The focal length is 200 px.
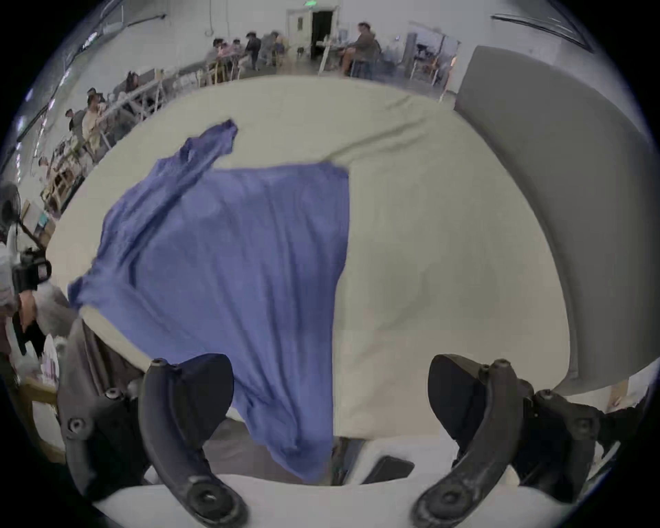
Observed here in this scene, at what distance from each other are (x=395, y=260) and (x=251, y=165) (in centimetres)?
31.5

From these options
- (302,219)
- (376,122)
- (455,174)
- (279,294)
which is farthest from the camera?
(376,122)

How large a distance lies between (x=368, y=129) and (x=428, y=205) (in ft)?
0.939

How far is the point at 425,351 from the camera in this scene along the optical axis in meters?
0.199

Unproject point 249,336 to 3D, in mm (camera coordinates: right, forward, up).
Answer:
(-94, 204, -83)

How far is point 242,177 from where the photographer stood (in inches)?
12.09

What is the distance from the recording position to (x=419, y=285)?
0.238 meters

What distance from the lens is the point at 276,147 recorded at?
0.362 m

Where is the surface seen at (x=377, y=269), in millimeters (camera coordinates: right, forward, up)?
(61, 245, -7)

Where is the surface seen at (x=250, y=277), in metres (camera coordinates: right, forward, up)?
(-0.099, 0.231, -0.017)

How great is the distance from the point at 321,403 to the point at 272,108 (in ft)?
2.445

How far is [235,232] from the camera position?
0.836ft

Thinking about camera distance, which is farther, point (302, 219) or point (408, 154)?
point (408, 154)

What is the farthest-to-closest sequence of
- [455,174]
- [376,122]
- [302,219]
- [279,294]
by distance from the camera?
1. [376,122]
2. [455,174]
3. [302,219]
4. [279,294]

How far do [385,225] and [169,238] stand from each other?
0.343 meters

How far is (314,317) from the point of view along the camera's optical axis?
0.216 m

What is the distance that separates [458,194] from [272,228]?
14.51 inches

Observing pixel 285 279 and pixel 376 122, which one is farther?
pixel 376 122

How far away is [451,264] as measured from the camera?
0.255 meters

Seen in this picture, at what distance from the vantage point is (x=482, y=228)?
29.7 cm

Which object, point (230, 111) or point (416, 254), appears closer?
point (416, 254)

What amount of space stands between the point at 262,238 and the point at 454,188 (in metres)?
0.390

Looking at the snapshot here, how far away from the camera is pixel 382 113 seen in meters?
0.508
